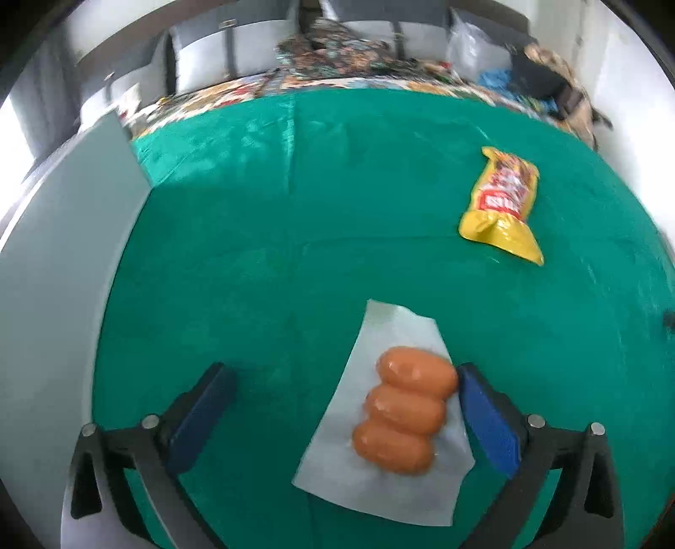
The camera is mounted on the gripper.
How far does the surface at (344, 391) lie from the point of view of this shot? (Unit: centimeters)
Somewhere near 10.6 centimeters.
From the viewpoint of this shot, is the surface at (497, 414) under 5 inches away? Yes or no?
Yes.
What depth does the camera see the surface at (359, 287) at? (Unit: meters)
Depth: 0.133 meters.
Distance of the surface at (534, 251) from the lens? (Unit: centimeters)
12.7 centimeters, roughly.
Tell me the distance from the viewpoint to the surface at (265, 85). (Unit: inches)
Estimated at 23.6 inches.
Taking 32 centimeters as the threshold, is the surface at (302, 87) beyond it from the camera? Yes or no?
Yes.
